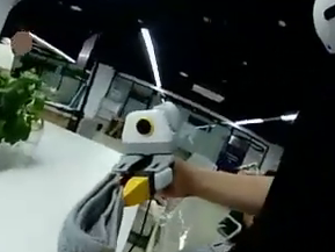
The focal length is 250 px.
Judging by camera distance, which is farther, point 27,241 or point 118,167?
point 27,241

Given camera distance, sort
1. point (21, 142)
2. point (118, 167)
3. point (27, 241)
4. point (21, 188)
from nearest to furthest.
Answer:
point (118, 167) < point (27, 241) < point (21, 188) < point (21, 142)

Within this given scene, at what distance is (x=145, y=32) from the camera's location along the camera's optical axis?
4.31m

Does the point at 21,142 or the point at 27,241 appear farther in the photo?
the point at 21,142

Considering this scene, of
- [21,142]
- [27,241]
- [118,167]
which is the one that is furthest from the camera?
[21,142]

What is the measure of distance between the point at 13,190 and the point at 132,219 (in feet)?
1.22

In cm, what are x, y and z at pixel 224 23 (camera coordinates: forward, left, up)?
(332.9, -91.7, 147.7)

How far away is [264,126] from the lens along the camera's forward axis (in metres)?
5.81

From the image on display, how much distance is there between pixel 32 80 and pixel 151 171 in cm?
63.9

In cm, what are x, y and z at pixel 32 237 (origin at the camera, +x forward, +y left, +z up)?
(38.4, 25.1, -21.5)

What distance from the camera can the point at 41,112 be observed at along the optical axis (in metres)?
0.80

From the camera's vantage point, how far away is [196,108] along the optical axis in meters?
5.86

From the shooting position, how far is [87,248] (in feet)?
0.32

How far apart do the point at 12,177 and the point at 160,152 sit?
50.3 cm

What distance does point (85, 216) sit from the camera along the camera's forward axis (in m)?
0.11

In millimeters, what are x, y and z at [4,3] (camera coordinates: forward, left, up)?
(2880, 2318, 2082)

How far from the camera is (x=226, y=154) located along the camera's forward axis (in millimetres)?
5794

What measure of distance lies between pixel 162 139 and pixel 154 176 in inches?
2.77

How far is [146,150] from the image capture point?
1.147ft

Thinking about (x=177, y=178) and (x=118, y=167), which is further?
(x=177, y=178)

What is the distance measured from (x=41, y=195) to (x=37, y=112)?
341 mm

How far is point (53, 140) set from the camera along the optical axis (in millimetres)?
1250
